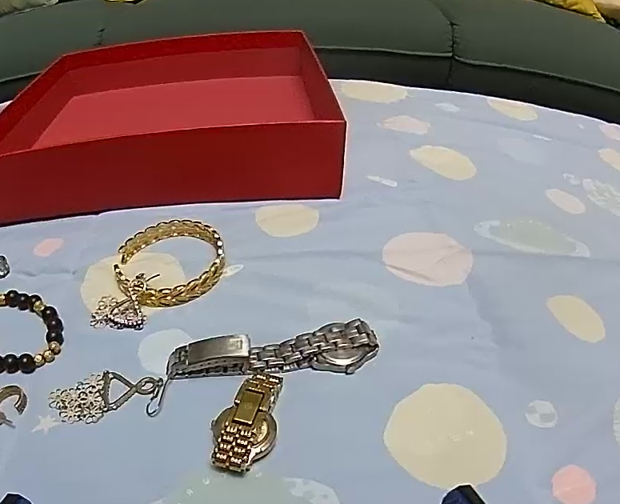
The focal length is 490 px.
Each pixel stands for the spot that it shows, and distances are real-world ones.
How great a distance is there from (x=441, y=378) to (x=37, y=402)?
166 mm

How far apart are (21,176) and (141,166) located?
0.075m

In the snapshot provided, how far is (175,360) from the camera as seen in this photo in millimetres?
187

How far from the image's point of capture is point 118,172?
26.5cm

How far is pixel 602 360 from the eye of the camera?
7.88 inches

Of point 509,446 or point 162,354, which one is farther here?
point 162,354

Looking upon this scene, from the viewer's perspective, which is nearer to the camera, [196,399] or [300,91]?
[196,399]

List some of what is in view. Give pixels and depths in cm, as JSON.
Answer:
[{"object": "dark green sofa", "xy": [395, 2], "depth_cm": 94.5}, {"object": "pale blue planet-print cloth", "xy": [515, 326], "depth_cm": 21.5}]

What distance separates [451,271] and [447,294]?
1.8cm

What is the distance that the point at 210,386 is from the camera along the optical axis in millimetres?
185

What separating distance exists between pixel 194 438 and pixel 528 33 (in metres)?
1.053

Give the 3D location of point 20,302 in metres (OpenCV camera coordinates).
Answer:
(-0.143, 0.021, 0.214)

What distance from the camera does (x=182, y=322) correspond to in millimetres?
210

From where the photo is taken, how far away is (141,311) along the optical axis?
0.213 m

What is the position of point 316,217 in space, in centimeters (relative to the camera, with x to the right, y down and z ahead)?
(0.4, -2.0, 27.6)

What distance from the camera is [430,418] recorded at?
17.5 centimetres

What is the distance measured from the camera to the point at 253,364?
191 millimetres

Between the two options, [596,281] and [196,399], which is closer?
[196,399]
